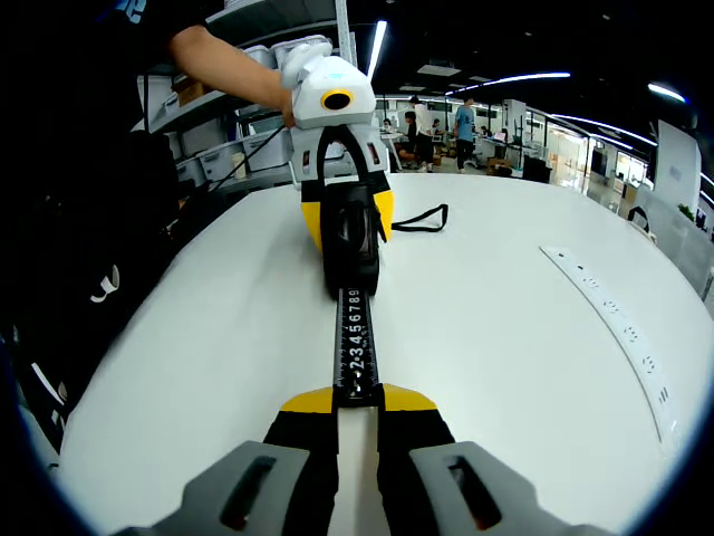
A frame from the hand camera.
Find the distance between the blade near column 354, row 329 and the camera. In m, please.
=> 0.154 m.
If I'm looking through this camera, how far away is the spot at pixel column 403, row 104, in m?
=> 4.596 m.
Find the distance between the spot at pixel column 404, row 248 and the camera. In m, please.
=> 0.264 m.
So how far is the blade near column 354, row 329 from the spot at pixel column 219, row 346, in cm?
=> 11.4 cm.
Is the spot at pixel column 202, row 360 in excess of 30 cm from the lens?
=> No.
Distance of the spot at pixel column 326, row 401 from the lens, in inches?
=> 3.5 in.
